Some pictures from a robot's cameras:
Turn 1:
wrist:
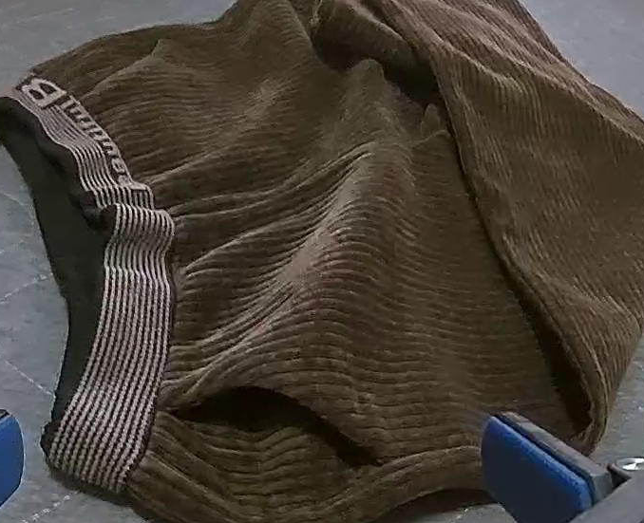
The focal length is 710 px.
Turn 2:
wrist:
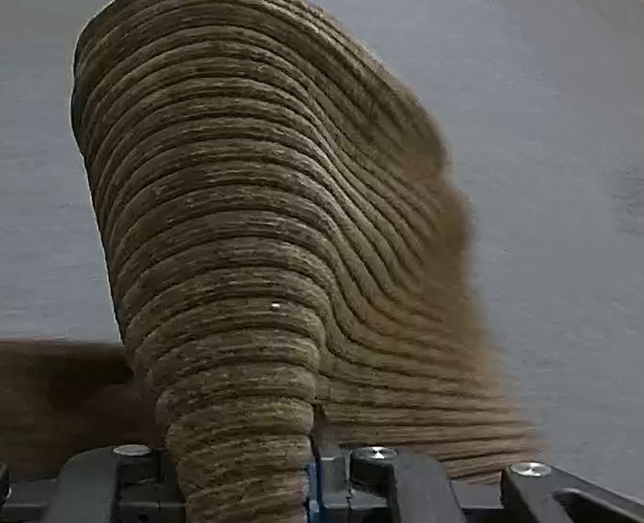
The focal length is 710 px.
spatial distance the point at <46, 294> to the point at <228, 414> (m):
0.268
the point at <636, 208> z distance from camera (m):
0.648
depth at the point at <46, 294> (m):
0.342
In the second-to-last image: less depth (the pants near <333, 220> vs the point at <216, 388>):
point at <216, 388>
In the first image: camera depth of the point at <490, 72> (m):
0.537
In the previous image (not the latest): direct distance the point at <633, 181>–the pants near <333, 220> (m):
0.287
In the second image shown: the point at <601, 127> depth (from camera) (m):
0.719
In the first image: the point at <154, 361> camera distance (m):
0.323
